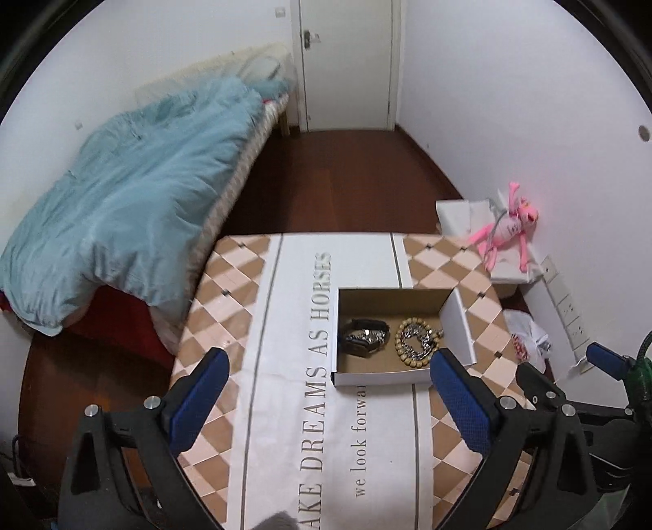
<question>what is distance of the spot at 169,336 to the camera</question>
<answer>44.7 cm</answer>
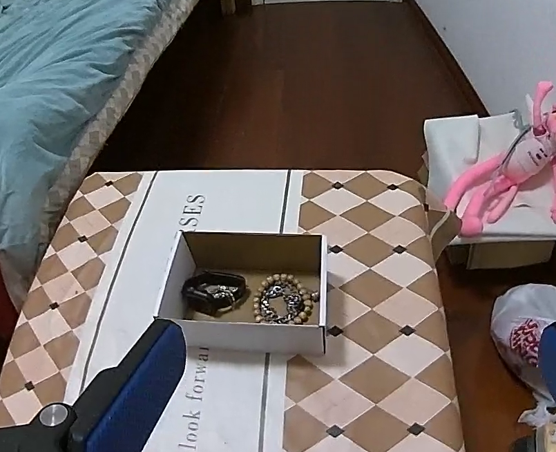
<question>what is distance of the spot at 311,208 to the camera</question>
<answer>61.2 cm</answer>
